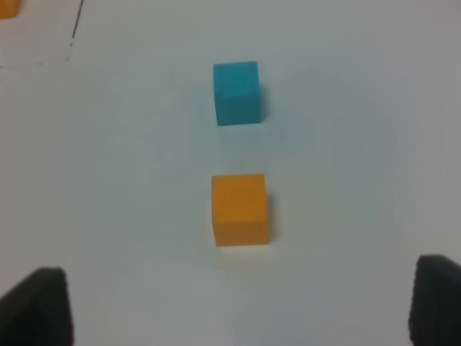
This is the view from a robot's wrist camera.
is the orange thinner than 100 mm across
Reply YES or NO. YES
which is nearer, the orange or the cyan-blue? the orange
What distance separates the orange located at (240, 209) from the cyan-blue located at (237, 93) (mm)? approximately 115 mm
